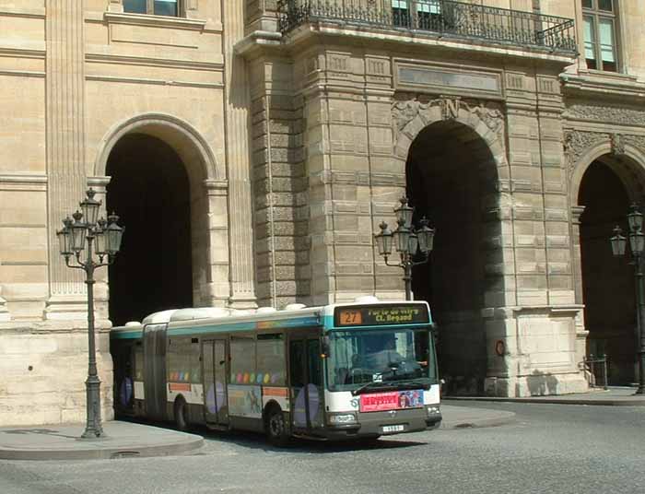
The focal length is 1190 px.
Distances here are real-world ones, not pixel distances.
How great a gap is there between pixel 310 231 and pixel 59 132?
595 cm

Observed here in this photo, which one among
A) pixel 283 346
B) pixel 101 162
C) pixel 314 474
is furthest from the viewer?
pixel 101 162

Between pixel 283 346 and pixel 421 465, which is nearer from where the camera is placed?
pixel 421 465

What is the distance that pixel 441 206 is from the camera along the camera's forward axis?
32.0 m

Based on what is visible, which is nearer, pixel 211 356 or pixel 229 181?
pixel 211 356

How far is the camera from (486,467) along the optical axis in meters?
15.4

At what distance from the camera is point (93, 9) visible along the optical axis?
26.7 metres

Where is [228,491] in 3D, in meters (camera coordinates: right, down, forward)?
(-1.10, 2.86, 13.91)

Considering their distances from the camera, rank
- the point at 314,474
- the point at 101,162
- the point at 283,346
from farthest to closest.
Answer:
1. the point at 101,162
2. the point at 283,346
3. the point at 314,474

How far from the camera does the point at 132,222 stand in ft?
111

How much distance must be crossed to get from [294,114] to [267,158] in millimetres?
1246

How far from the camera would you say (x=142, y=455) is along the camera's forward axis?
61.9 ft

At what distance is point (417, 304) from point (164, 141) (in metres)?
11.1

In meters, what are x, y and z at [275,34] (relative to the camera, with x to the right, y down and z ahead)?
(-1.07, -4.90, 27.48)

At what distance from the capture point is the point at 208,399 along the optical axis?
885 inches

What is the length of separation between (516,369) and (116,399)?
378 inches

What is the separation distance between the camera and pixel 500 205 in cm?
2931

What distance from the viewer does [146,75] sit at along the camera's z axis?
2708cm

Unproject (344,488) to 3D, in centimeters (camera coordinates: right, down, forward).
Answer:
(25, 280, 1378)

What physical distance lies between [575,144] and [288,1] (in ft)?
32.5

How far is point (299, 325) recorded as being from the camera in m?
19.5

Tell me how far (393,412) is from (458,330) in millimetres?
12431
